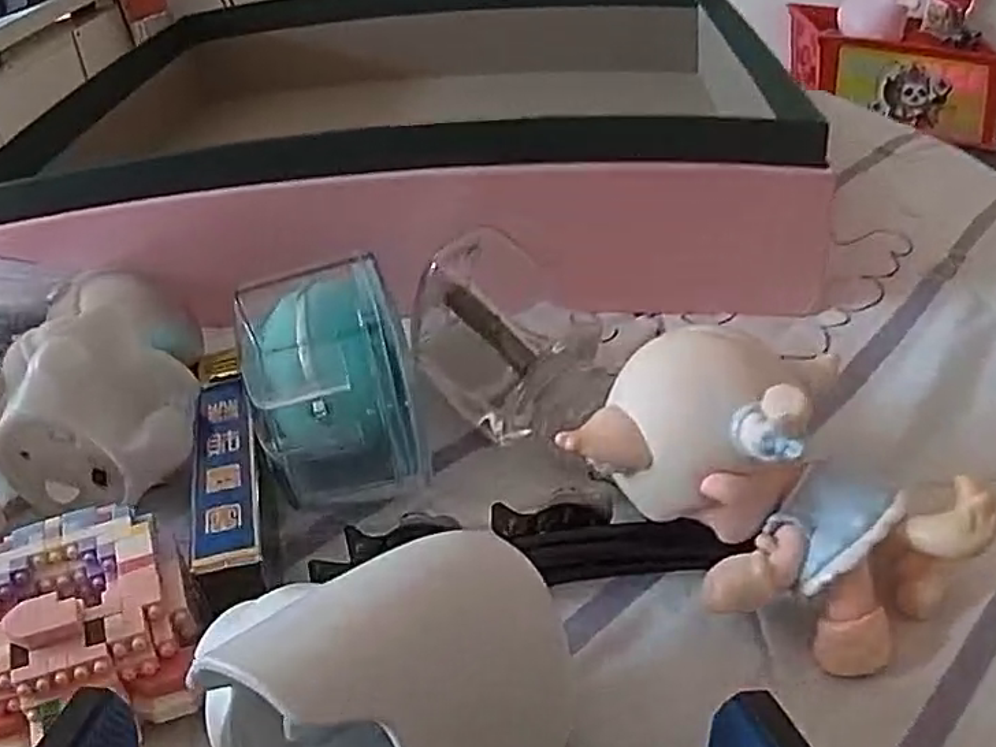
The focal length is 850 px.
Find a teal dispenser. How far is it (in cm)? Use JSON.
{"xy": [333, 393], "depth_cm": 16.6}
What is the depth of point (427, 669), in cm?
10.5
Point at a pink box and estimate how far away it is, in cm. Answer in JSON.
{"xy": [394, 215], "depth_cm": 22.3}
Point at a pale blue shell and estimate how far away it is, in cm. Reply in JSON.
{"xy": [401, 735], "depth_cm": 9.8}
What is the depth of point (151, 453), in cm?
18.3
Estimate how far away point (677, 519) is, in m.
0.16
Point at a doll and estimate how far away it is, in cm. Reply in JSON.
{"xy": [764, 475], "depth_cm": 13.8}
